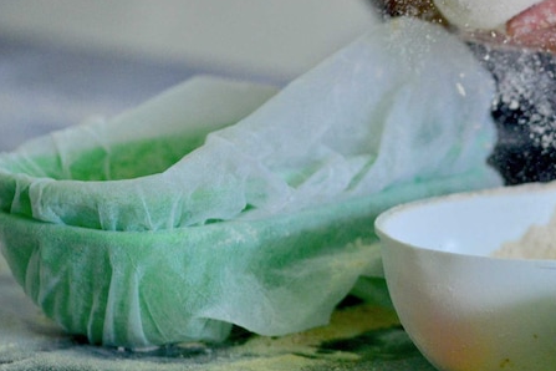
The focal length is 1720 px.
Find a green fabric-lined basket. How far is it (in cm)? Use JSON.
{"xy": [241, 191], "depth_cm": 92.0}
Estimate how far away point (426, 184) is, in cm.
99.8
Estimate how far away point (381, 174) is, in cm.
97.0
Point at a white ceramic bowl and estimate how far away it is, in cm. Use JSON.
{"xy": [531, 295], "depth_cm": 81.7}
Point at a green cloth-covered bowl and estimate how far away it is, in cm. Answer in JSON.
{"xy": [203, 272], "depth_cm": 91.2}
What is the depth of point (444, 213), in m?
0.913
